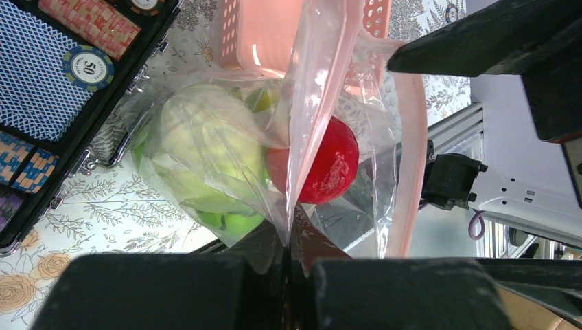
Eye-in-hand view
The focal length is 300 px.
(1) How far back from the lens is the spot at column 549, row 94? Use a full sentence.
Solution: Along the camera's viewing axis, the spot at column 549, row 94 is 13.9 centimetres out.
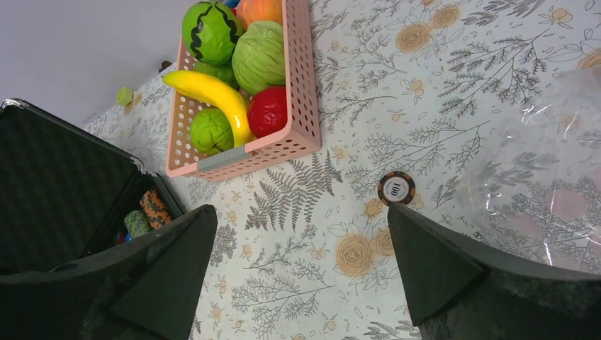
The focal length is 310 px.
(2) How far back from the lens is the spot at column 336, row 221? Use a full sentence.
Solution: Along the camera's viewing axis, the spot at column 336, row 221 is 35.5 centimetres out.
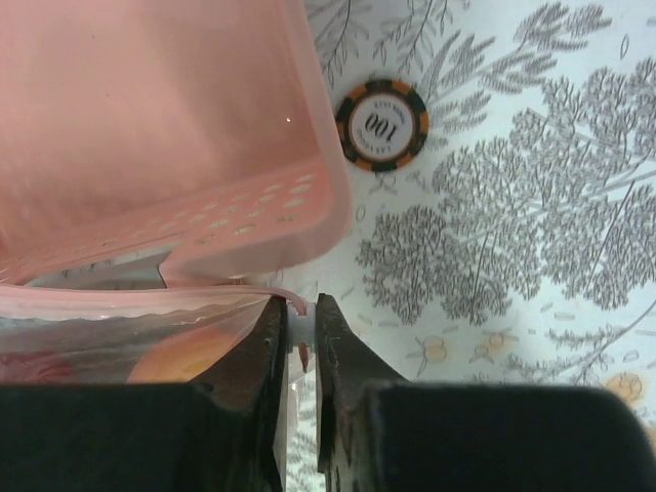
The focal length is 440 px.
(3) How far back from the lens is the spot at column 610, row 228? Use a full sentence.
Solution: Along the camera's viewing axis, the spot at column 610, row 228 is 20.0 centimetres out.
